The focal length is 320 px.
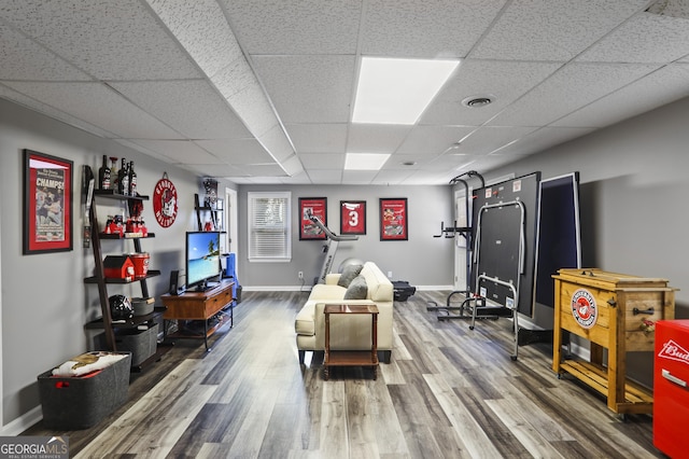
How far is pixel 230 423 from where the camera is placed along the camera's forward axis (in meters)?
2.25

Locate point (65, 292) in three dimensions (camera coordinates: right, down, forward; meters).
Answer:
(-2.23, 0.50, 2.52)

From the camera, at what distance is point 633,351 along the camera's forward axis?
99.6 inches

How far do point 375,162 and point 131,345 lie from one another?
11.9ft

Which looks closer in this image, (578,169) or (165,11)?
(165,11)

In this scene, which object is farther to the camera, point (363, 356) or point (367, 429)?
point (363, 356)

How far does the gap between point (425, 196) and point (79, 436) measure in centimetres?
646

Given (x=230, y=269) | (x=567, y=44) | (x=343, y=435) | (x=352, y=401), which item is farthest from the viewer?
(x=230, y=269)

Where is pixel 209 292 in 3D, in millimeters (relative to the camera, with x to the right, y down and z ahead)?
(-1628, 759, 3801)

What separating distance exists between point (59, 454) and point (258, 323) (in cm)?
274

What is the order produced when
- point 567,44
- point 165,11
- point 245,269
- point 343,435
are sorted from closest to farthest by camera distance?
point 165,11, point 567,44, point 343,435, point 245,269

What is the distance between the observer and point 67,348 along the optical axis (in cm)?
254

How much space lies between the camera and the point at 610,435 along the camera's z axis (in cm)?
210

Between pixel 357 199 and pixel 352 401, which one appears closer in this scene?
pixel 352 401

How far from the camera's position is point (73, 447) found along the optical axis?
2.00 meters

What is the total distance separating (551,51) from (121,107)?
9.06ft

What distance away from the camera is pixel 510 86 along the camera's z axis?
6.94 feet

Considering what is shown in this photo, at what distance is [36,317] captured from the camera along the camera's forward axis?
228 cm

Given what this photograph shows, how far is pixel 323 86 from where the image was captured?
2102 millimetres

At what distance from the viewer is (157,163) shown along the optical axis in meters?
3.87

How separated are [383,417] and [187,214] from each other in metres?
3.81

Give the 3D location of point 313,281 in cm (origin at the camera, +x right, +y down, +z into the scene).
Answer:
(-65, 111, 673)

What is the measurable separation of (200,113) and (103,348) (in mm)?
2289
